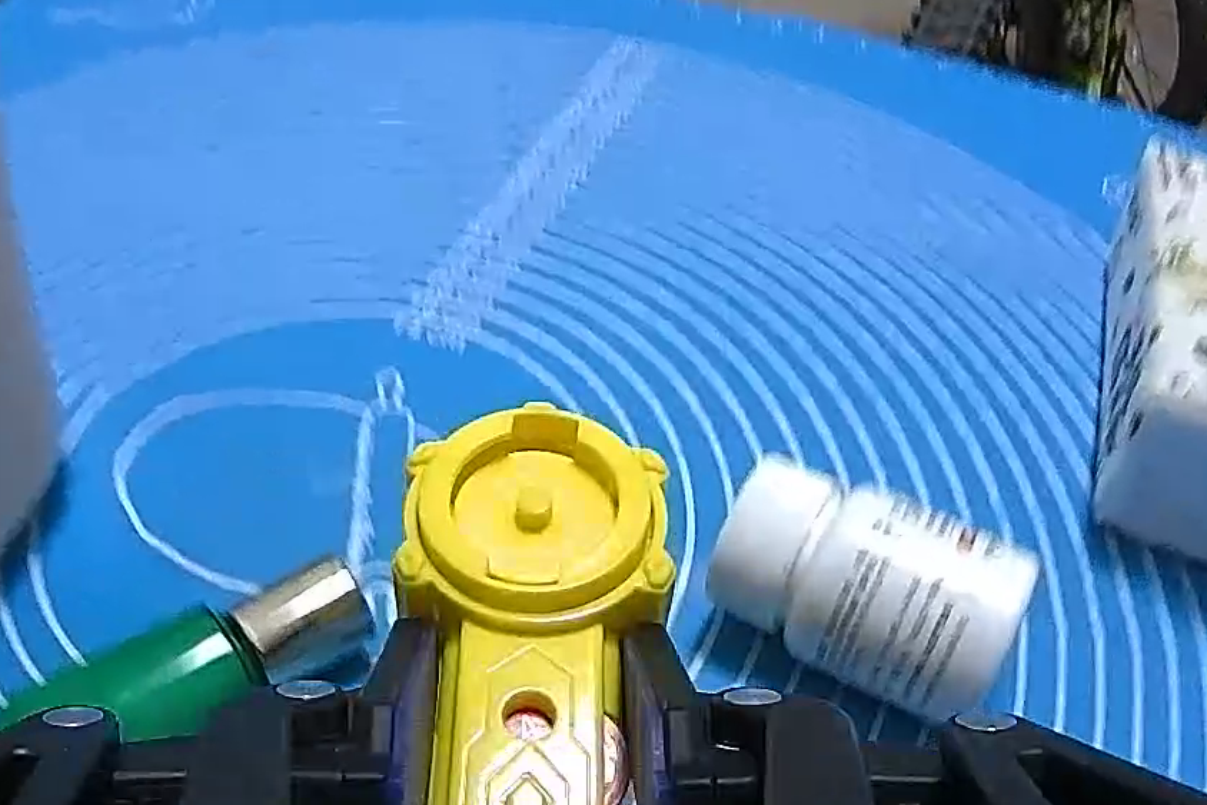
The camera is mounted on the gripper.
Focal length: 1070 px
If this photo were rotated 180 degrees, which side of the silver cap at <303, 616> would the white pill bottle at <875, 581> be on: right or left?
Options: left | right
left
Using a heat-style depth colormap where near is light and far is dark, would the white pill bottle at <875, 581> or the yellow plastic toy launcher be the lighter patch? Answer the white pill bottle at <875, 581> or the yellow plastic toy launcher.
Options: the white pill bottle | the yellow plastic toy launcher
the yellow plastic toy launcher
Which side of the silver cap at <303, 616> needs a block so the yellow plastic toy launcher can't slide sideways into it, right or left, from the camera's view?
Options: left | right
right
If you stood in front of the camera looking at it, would the white pill bottle at <875, 581> be on your right?
Options: yes | no
no
